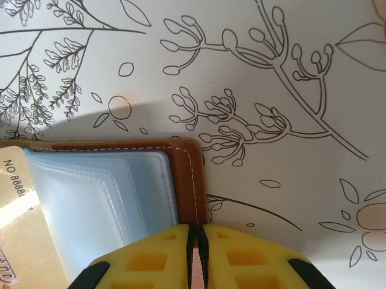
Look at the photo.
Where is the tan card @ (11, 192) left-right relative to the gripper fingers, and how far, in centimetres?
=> Roughly 8.1 centimetres left.
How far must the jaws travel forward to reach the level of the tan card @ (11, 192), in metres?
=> That'd be 0.014 metres.
